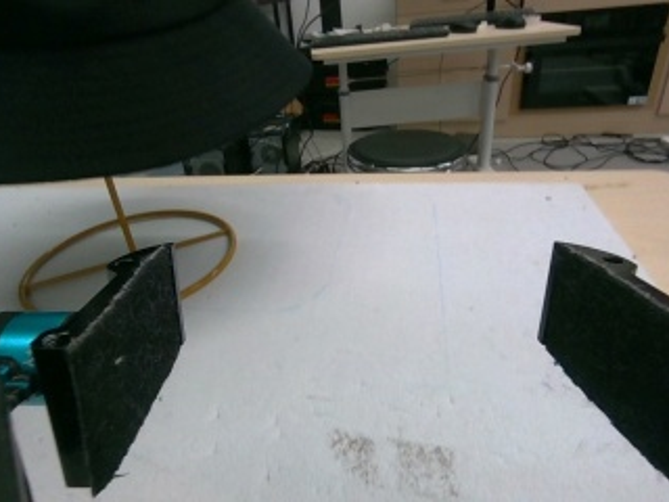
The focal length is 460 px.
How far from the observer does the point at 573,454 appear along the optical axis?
7.12 inches

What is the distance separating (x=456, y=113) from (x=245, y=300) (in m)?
1.784

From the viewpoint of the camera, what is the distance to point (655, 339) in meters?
0.073

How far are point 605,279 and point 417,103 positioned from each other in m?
1.869

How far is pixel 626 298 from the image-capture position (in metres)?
0.079

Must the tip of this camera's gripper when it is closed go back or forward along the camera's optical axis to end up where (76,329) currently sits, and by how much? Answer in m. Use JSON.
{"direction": "back", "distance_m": 0.047}

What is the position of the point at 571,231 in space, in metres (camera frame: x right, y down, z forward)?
(0.169, -0.014, 0.332)

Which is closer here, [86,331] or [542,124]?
[86,331]

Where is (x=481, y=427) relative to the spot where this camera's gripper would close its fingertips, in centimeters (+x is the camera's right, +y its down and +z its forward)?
(5.9, 6.6, 8.1)

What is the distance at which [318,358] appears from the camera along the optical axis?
0.773 ft

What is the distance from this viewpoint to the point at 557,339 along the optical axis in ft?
0.319

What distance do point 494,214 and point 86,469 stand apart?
0.342m

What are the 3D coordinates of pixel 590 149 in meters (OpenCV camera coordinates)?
(1.304, -0.518, 2.372)

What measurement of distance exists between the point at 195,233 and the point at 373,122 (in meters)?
1.607

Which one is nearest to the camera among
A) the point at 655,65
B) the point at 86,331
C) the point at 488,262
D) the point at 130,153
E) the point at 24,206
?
the point at 86,331

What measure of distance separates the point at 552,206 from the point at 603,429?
218mm

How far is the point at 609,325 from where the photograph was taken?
0.272ft

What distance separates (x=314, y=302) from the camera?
0.278 metres

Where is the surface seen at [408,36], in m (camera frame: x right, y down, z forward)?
(0.234, -0.683, 1.455)

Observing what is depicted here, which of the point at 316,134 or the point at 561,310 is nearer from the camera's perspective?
the point at 561,310

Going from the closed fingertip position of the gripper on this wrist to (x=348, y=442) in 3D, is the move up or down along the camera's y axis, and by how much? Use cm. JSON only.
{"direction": "down", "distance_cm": 7.2}

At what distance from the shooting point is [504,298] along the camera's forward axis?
0.887ft

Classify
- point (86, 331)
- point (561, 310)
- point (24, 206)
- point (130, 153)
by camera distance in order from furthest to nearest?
point (24, 206), point (130, 153), point (561, 310), point (86, 331)

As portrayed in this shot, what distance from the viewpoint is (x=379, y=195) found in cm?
40.5

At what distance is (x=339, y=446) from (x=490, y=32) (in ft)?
5.087

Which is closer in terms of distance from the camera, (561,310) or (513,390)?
(561,310)

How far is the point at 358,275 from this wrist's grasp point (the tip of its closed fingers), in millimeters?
188
